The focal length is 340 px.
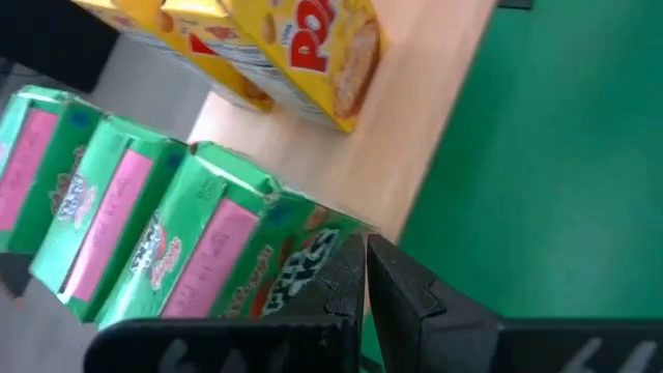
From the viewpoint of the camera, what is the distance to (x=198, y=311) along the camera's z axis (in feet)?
0.374

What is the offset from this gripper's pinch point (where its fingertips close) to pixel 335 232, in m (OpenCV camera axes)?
(-0.010, 0.000, 0.041)

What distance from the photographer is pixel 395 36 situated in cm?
23.0

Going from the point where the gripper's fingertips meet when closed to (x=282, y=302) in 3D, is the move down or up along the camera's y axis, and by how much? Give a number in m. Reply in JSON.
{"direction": "down", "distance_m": 0.027}

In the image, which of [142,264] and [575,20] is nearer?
[142,264]

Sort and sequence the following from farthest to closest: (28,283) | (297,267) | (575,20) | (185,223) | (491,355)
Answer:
1. (28,283)
2. (575,20)
3. (297,267)
4. (185,223)
5. (491,355)

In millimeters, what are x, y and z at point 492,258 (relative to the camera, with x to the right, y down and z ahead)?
(146, 63, 308)

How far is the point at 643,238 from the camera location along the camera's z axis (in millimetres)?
268

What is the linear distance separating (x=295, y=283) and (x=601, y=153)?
0.301 m

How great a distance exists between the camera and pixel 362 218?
211 mm

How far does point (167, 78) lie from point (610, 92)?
2020 mm

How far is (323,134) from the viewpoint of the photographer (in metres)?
0.235

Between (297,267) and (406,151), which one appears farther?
(406,151)

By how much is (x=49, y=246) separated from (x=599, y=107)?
0.399 metres

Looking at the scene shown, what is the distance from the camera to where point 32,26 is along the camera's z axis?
1.753 metres

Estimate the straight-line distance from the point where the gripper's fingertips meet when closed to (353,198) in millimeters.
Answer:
107

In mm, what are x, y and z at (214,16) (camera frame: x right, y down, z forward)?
(-44, -64, 124)

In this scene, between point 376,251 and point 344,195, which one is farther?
point 344,195

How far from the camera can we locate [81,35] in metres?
1.936

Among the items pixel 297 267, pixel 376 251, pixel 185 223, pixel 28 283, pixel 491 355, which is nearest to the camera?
pixel 491 355

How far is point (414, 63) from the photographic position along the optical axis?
22.0 centimetres

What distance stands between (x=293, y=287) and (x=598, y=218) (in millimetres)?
280

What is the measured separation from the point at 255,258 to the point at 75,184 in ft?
0.251

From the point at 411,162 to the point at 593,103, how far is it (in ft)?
0.718

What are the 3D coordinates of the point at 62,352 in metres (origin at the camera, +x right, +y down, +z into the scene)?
(-1.440, 0.863, 1.760)

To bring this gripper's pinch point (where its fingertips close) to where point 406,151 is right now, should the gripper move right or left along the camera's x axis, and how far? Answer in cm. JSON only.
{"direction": "right", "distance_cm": 3.5}

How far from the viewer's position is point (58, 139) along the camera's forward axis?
15.1 centimetres
